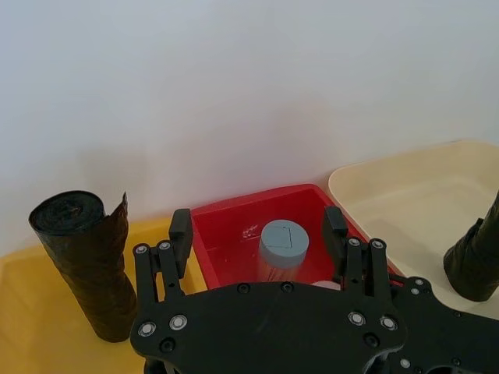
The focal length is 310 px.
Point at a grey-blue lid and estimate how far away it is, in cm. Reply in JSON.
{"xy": [283, 239], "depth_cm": 31.7}
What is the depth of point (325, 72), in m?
0.332
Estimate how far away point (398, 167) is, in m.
0.476
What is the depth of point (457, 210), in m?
0.491
